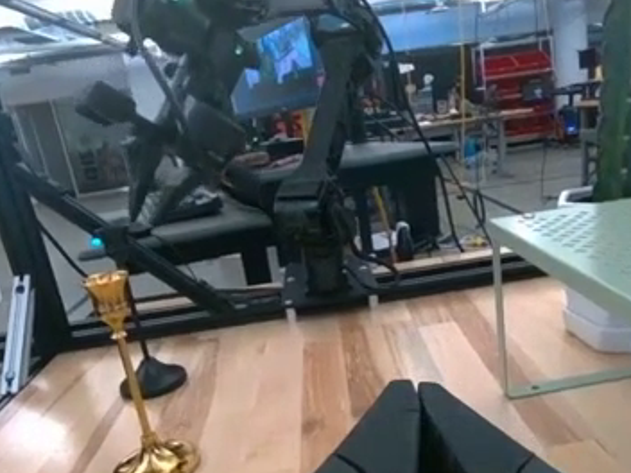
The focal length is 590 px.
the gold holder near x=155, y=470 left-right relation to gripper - left
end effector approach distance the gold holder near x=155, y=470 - 27.4 cm
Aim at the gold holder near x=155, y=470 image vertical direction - down
